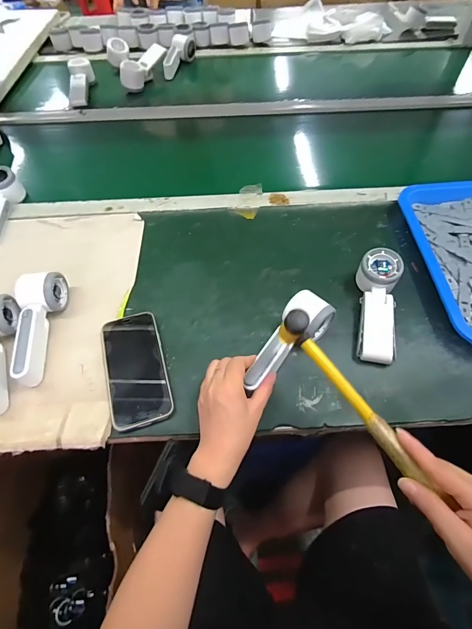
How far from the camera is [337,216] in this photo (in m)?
0.628

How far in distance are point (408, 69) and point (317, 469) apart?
1.265m

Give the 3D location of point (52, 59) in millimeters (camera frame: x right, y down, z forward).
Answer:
(-590, -820, 1099)

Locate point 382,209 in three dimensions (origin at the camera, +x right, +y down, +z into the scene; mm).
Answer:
(273, -196, 636)

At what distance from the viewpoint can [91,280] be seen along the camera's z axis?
57.4 centimetres

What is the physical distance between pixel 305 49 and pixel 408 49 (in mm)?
325

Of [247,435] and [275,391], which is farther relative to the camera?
[275,391]

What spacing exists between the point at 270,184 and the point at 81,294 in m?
1.626

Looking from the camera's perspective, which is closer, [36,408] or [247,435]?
[247,435]

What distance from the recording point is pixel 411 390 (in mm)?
453

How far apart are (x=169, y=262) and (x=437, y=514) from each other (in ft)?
1.584

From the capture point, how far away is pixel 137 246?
23.99 inches

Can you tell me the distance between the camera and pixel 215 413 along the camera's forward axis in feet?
1.257

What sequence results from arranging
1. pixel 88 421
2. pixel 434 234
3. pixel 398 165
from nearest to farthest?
pixel 88 421 < pixel 434 234 < pixel 398 165

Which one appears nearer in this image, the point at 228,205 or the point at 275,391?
the point at 275,391

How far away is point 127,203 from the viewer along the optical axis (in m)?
0.671

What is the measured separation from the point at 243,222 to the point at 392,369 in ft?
1.157

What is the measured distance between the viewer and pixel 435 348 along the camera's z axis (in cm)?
48.6

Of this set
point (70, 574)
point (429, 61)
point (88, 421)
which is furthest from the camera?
point (429, 61)

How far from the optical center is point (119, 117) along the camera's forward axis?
85.7cm

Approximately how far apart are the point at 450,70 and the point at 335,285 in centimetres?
106.3

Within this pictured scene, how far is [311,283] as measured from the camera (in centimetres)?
55.4

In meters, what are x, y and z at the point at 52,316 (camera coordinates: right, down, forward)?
(-0.277, 0.002, 0.530)
